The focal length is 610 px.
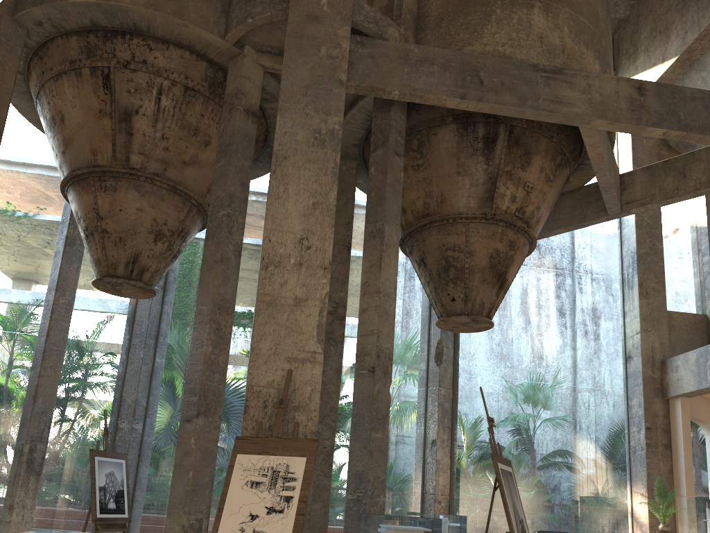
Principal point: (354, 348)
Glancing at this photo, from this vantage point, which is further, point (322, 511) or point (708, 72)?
point (708, 72)

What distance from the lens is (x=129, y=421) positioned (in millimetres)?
10215

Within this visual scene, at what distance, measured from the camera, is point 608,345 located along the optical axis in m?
53.1

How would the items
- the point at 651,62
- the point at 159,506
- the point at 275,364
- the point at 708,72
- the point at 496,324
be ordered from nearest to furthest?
the point at 275,364, the point at 708,72, the point at 651,62, the point at 159,506, the point at 496,324

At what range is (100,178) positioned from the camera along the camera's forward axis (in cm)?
763

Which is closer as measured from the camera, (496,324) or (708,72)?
(708,72)

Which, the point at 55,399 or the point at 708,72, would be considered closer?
the point at 55,399

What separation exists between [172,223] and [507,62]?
465 centimetres

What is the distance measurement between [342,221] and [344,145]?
113cm

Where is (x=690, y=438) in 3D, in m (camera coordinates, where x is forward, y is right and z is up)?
(10.75, 5.92, -1.57)

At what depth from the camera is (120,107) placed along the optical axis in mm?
7435

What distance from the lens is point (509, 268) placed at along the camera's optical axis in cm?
848

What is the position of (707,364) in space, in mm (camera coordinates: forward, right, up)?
(10127, 5860, -250)

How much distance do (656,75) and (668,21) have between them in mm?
966

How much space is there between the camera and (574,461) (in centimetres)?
5139

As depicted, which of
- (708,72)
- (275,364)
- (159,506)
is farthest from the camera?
(159,506)

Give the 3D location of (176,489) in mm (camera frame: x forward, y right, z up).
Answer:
(6306, -1848, -1454)

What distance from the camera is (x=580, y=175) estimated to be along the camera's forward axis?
31.6 ft

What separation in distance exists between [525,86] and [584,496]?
47.6 m

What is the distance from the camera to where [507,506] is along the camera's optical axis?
14.8 ft

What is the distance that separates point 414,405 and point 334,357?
35965 millimetres

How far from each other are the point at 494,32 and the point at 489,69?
2.08 ft

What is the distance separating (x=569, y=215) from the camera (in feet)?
32.8
